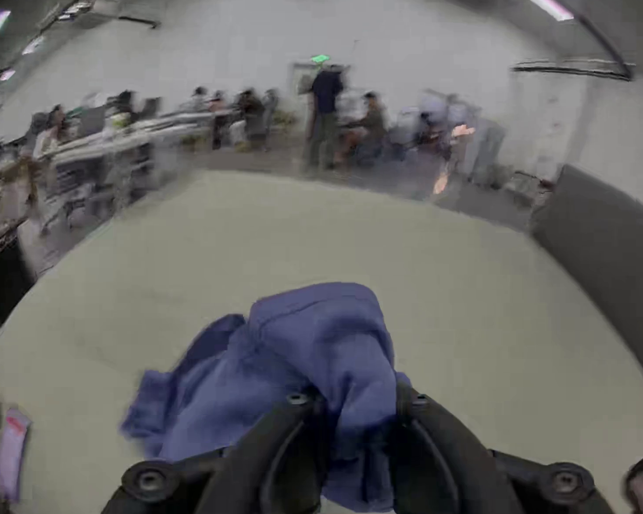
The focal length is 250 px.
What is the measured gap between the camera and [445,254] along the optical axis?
754 mm

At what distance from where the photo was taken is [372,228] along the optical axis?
83.3 centimetres

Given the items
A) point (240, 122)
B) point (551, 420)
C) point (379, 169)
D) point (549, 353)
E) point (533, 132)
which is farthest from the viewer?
point (533, 132)

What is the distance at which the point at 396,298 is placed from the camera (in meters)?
0.537

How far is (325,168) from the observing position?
379.8 centimetres

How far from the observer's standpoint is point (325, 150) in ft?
12.040

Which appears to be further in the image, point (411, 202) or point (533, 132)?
point (533, 132)

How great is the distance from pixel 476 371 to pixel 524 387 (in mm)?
121

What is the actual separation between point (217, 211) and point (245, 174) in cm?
48.1

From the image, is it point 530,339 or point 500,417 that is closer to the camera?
point 500,417

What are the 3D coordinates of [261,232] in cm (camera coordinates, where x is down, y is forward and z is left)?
(-7.3, 71.8, 17.5)

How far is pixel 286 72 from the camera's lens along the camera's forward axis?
17.805 ft

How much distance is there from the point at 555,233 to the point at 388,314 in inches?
47.77

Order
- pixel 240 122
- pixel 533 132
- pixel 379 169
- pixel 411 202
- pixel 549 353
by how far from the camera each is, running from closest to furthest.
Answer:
1. pixel 549 353
2. pixel 411 202
3. pixel 240 122
4. pixel 379 169
5. pixel 533 132

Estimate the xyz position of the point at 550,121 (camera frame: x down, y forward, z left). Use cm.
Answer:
(-440.0, 465.1, -667.6)

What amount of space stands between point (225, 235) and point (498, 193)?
6.710m

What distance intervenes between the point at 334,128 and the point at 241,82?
4269 mm

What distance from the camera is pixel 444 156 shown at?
6.801 meters

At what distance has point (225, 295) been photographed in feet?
1.571

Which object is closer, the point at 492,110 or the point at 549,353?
the point at 549,353

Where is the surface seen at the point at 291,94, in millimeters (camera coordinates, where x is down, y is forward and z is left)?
(-4284, 5763, 901)

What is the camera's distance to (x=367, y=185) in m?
3.377

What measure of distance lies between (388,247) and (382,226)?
149 mm
